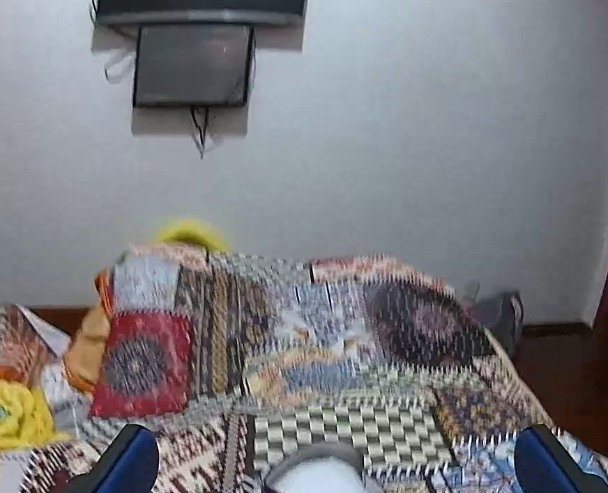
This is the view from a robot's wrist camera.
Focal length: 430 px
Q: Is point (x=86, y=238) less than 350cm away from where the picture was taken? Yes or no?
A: yes
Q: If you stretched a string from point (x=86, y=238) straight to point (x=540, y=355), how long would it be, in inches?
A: about 81.7in
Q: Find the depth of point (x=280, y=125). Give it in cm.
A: about 148.7cm
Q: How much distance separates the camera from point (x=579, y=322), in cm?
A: about 198.3cm
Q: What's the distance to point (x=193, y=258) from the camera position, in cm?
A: about 89.0cm
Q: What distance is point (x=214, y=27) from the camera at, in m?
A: about 1.290m
